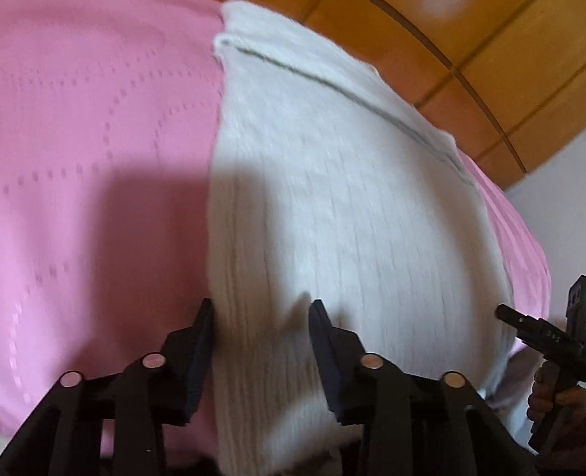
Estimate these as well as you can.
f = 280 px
**Question:** For this image, determine the depth of the pink cloth @ (33, 161). No need to be exact.
**Answer:** 95 mm from the camera.

**Question:** Looking at this photo, is the white ribbed garment @ (337, 207) farther from the camera than the surface at (145, 145)? (Y/N)
**Answer:** Y.

**Question:** what's the gap in depth from the surface at (262, 98) to the surface at (495, 142)
No need to be exact.
**Answer:** Approximately 512 mm.

